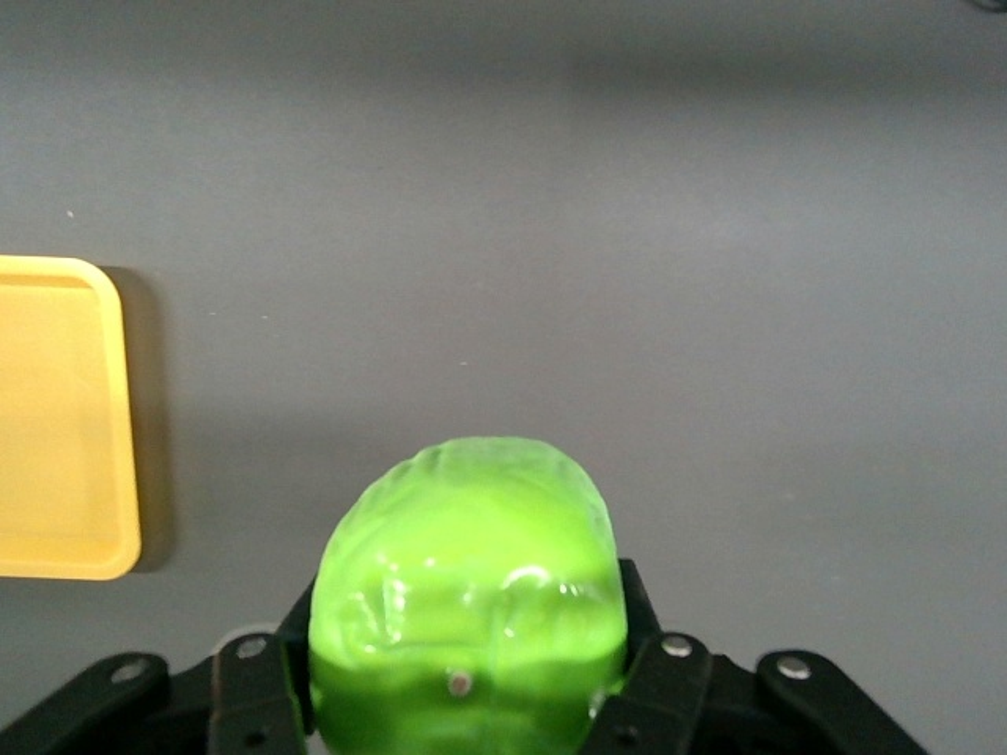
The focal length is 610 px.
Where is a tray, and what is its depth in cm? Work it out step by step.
Pixel: (55, 417)
Edges: (70, 260), (70, 578)
Span in the image = 578 - 260 = 318 px
Actual span ≈ 26.8 cm
Distance from the camera = focal length × actual span / span in the image = 610 × 26.8 / 318 = 51.4 cm
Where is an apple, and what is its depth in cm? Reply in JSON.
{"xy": [469, 606], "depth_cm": 11.1}
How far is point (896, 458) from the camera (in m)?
0.500
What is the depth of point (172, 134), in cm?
47.0
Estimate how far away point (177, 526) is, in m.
0.527
